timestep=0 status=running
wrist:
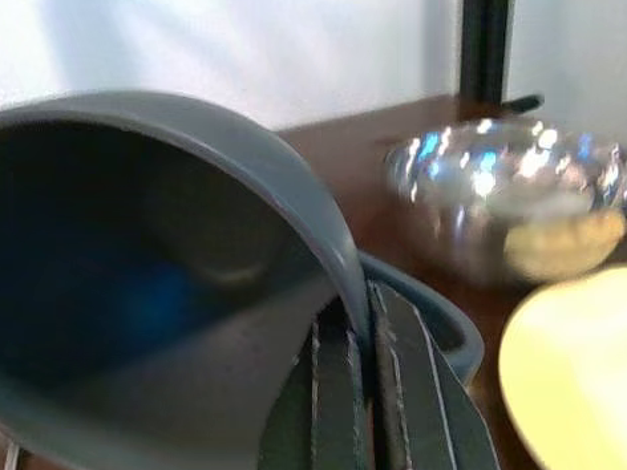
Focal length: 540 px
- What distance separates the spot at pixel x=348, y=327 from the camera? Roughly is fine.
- 0.08 m
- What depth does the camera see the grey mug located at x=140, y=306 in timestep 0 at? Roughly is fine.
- 0.14 m
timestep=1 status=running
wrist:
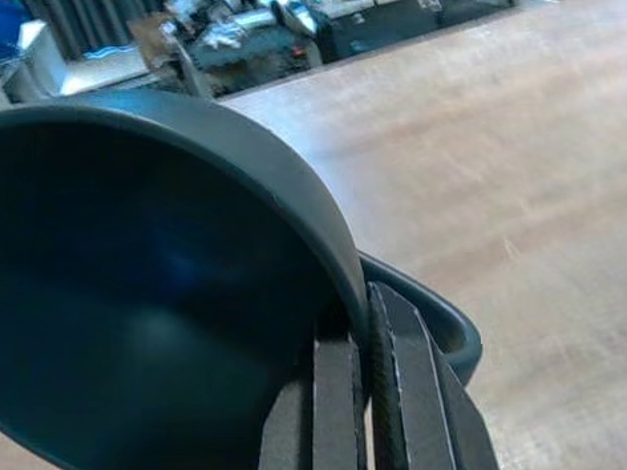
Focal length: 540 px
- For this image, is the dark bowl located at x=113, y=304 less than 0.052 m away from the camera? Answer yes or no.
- no
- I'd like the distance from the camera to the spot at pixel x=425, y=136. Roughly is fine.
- 0.41 m
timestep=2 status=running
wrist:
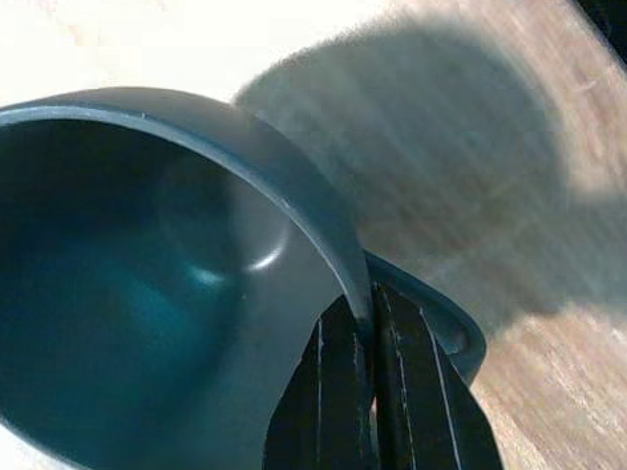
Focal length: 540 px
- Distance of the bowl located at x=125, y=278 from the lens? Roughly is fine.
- 0.15 m
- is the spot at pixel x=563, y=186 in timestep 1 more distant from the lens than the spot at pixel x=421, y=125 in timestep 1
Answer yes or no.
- no
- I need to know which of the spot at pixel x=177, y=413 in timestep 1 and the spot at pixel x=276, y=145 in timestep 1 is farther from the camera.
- the spot at pixel x=177, y=413 in timestep 1
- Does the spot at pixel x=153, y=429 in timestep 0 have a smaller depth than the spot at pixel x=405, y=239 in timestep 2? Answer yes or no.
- yes
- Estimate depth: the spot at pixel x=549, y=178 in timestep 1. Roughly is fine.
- 0.32 m
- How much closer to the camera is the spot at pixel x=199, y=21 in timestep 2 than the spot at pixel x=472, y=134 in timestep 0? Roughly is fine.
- 0.24 m
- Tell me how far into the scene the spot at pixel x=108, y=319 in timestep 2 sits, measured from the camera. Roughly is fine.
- 0.15 m
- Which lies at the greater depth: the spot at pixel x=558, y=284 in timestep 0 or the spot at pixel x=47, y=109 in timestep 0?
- the spot at pixel x=558, y=284 in timestep 0
